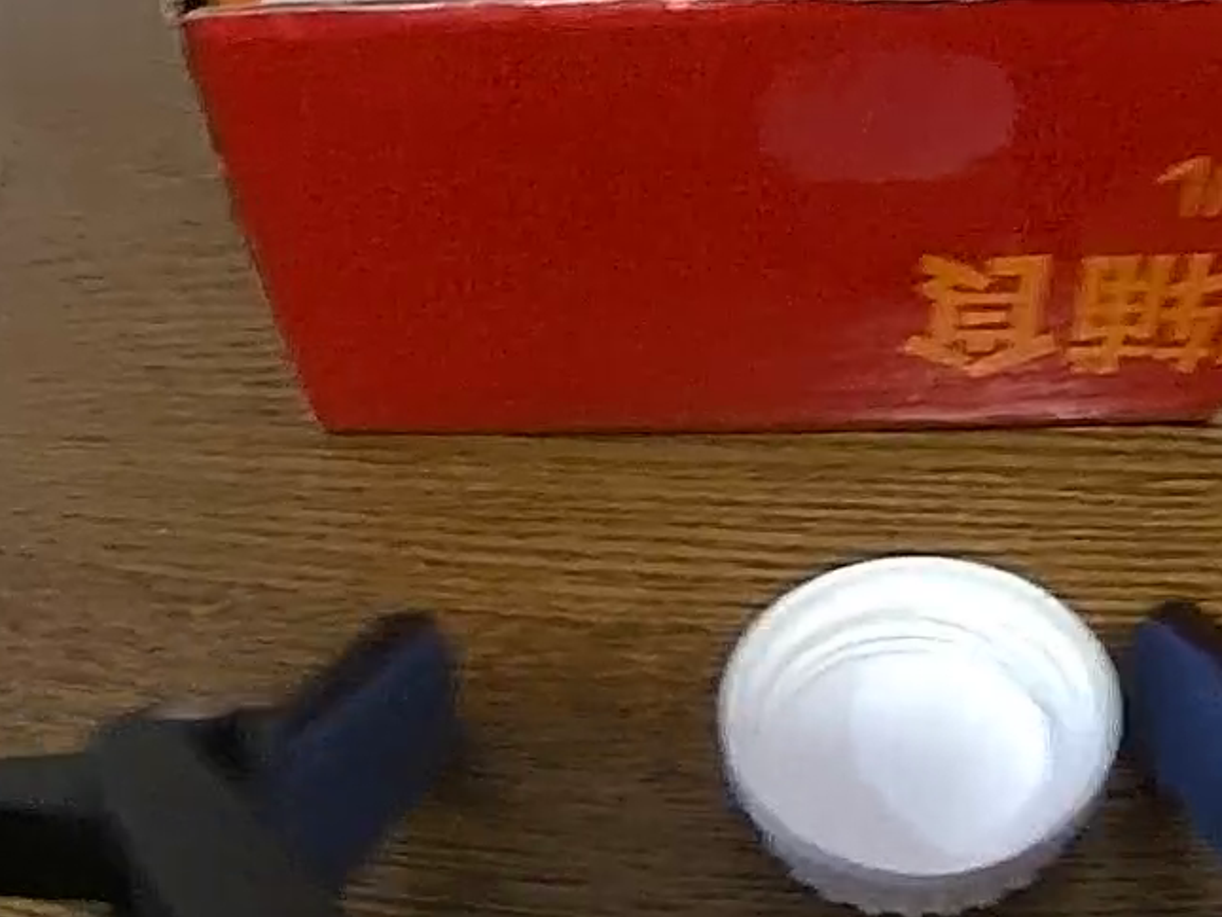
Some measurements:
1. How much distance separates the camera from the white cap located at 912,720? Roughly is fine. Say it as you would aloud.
Fourteen centimetres
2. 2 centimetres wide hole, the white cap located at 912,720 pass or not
Nope
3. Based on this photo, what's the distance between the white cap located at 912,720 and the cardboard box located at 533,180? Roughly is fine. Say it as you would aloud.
Eight centimetres
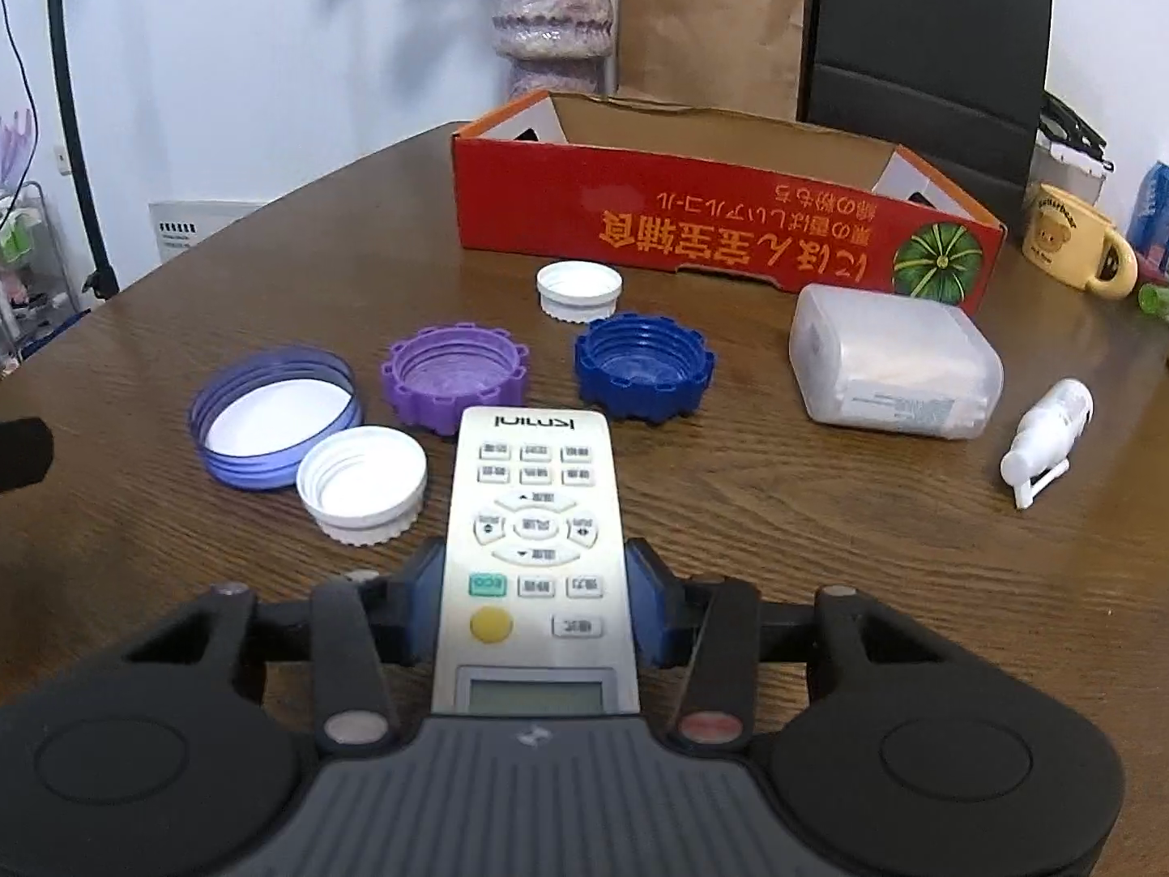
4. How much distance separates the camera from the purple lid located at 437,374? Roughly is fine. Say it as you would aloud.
Twenty-two centimetres
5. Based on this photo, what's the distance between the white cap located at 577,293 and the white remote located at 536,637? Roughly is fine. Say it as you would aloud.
Eighteen centimetres
